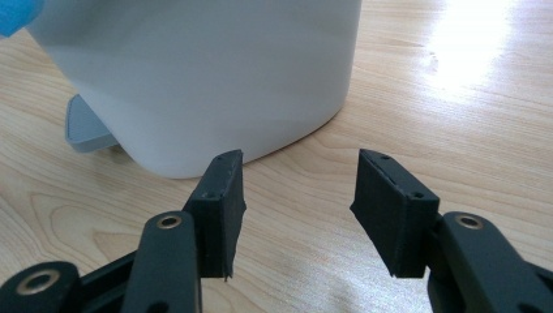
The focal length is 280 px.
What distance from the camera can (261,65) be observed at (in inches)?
5.81

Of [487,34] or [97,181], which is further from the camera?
[487,34]

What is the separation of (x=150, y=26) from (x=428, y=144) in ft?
0.586

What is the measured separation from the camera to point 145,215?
0.178m

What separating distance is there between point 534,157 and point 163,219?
0.218m

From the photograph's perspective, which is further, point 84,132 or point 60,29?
point 84,132

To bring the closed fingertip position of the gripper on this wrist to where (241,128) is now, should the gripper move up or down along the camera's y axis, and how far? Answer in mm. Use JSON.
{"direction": "up", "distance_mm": 23}

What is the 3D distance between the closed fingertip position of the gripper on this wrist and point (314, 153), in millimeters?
87

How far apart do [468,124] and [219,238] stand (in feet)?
0.663

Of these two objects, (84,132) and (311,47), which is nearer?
(311,47)

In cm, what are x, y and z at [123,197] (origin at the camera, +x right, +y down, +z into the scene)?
(-10.3, 2.8, 19.0)

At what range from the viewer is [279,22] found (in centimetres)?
13.6

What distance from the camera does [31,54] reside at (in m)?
0.356

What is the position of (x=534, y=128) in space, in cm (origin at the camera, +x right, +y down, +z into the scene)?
(17.5, -1.9, 19.1)

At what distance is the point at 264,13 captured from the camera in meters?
0.129

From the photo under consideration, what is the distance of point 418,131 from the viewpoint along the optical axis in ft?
0.659

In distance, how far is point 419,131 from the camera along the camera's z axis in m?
0.201

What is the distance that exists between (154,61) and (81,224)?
0.405ft

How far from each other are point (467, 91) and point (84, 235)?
0.292 meters

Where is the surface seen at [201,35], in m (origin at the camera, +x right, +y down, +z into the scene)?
(-0.032, -0.052, 0.123)

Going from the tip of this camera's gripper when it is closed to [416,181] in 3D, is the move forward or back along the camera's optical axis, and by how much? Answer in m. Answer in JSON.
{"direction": "back", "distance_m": 0.034}

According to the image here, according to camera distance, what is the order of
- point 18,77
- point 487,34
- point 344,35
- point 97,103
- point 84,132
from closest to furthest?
point 97,103 < point 344,35 < point 84,132 < point 487,34 < point 18,77

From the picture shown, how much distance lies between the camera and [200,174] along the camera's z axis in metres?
0.187

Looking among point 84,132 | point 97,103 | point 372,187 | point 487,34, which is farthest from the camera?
point 487,34

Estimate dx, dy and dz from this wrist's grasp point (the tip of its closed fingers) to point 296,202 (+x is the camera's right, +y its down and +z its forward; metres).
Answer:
(0.004, 0.022, 0.061)

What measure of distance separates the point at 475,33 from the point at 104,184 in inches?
14.01

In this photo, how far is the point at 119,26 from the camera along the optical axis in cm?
10.9
